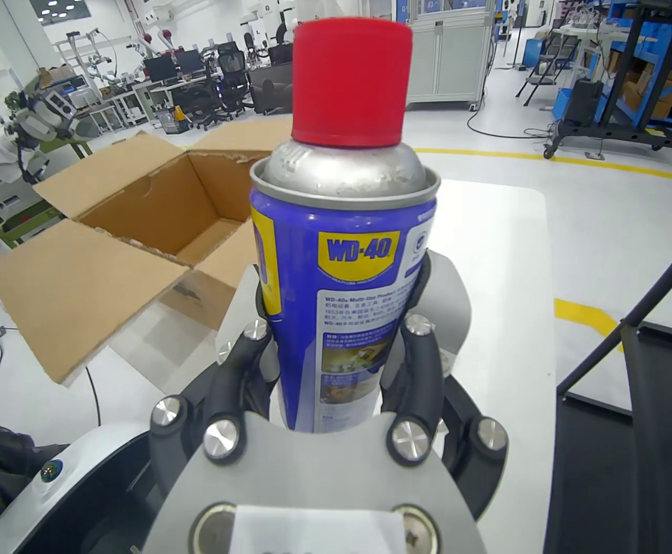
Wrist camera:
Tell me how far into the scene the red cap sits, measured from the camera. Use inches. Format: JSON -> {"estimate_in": 2.4}
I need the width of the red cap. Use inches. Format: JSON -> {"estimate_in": 1.2}
